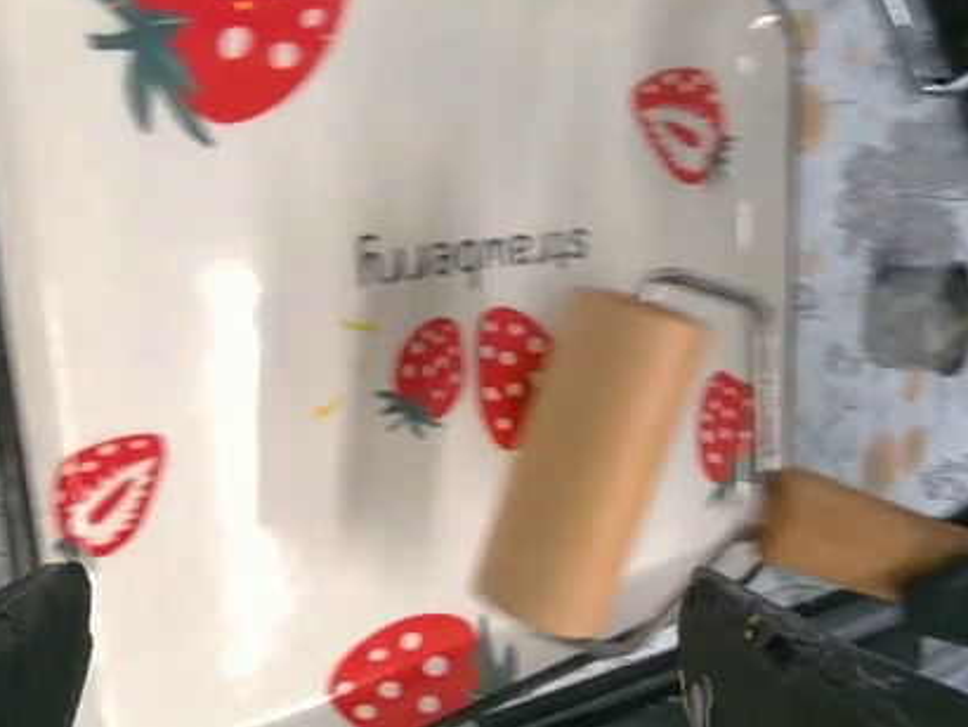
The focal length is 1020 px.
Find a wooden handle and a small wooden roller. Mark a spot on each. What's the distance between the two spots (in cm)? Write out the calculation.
Wooden handle: at (839, 536), depth ≈ 27.4 cm
Small wooden roller: at (610, 402), depth ≈ 26.9 cm
Offset in the image plane ≈ 7.3 cm
Depth offset = 27.4 - 26.9 = 0.5 cm
Total distance = √(offset in the image plane² + depth offset²) = √(7.3² + 0.5²) = 7.3 cm
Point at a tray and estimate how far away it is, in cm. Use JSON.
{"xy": [338, 123], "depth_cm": 30.9}
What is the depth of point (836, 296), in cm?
50.8
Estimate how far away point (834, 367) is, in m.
0.518
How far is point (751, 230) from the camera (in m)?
0.453
